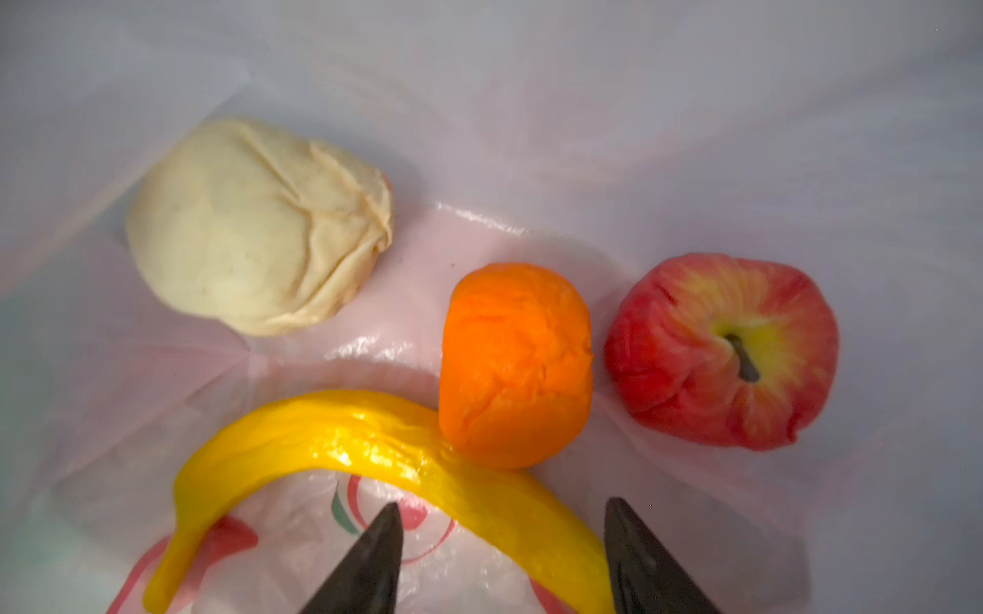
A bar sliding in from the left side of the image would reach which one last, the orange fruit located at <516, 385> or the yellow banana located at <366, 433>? the orange fruit
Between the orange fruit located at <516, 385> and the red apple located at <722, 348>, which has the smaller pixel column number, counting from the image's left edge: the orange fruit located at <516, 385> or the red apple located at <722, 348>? the orange fruit
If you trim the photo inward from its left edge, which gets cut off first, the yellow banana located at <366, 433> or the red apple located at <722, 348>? the yellow banana
